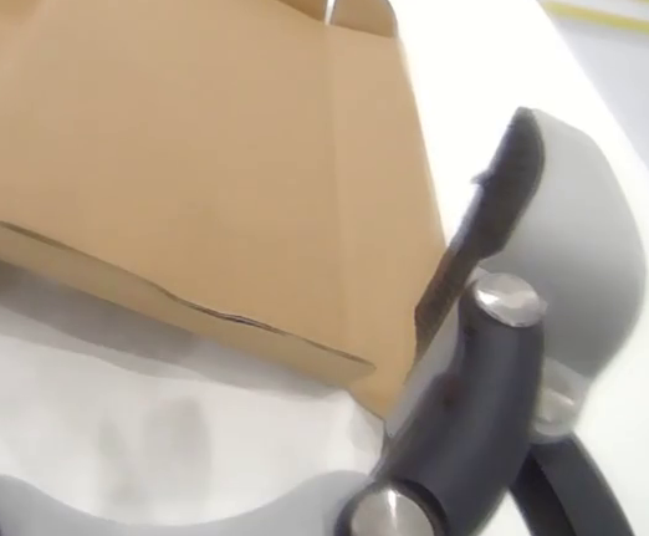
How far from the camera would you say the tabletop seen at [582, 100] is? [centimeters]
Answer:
About 53.0cm from the camera.
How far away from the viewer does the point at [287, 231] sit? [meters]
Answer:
Its depth is about 0.328m.
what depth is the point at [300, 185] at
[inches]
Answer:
Somewhere near 13.8in.
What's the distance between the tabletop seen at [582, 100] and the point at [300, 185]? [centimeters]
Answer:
Close to 30.4cm.
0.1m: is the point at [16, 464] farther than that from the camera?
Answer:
Yes.
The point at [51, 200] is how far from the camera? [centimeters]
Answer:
It's about 24.8cm away.
